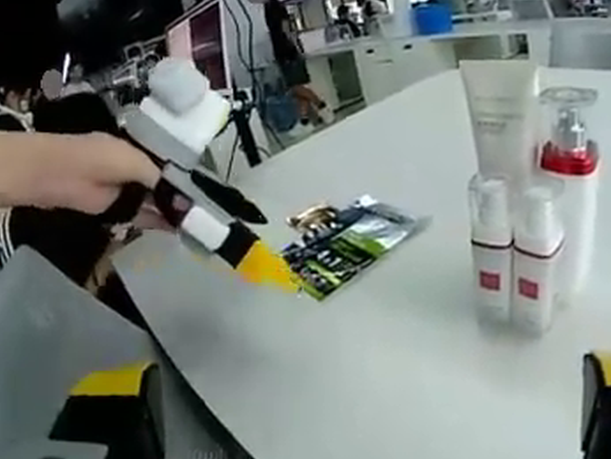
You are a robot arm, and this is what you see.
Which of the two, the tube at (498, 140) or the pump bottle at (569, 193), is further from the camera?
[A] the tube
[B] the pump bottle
[A] the tube
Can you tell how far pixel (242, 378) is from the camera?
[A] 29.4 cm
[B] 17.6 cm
[A] 29.4 cm
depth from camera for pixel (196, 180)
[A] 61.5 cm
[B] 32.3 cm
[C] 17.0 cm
[B] 32.3 cm
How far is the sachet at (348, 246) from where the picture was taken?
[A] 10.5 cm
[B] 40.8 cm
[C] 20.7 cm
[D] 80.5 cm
[B] 40.8 cm
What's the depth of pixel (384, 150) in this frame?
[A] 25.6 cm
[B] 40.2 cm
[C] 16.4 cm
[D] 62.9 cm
[D] 62.9 cm
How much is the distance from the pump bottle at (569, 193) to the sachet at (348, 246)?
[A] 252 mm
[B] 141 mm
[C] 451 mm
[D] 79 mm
[A] 252 mm
